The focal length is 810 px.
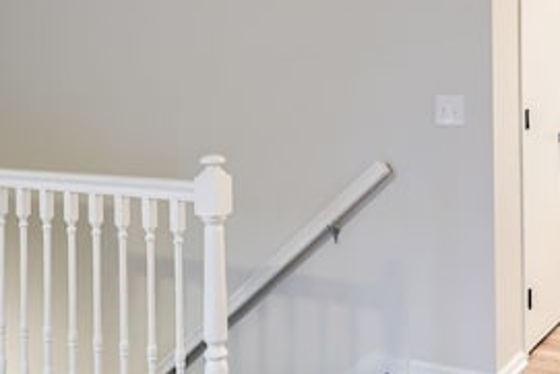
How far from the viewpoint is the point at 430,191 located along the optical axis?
326cm

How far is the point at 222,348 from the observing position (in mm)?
2597

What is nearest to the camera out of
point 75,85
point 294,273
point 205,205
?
point 205,205

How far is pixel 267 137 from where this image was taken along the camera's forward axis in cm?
373

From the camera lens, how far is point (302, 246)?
3527mm

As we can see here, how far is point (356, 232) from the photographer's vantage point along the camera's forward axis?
137 inches

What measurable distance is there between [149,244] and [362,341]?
1221 mm

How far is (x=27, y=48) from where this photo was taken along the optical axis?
458cm

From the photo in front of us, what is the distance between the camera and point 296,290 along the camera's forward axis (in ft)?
12.2

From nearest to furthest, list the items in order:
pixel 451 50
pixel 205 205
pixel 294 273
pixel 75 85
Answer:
1. pixel 205 205
2. pixel 451 50
3. pixel 294 273
4. pixel 75 85

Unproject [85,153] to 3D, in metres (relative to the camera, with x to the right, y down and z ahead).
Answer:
(-0.98, -0.18, 4.40)

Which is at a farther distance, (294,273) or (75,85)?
(75,85)

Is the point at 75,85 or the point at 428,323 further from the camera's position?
the point at 75,85

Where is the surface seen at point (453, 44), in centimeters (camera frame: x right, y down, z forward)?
(68, -56, 313)

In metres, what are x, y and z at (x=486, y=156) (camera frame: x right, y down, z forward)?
(0.80, -0.12, 3.11)

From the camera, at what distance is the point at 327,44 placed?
348 cm

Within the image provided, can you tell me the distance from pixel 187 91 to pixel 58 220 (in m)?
1.17

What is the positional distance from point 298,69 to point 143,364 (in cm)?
185

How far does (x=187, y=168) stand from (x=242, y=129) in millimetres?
389

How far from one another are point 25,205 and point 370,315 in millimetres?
1429

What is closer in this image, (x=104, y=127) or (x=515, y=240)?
(x=515, y=240)

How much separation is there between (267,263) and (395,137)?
2.78 feet

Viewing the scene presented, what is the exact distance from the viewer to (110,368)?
4663 mm
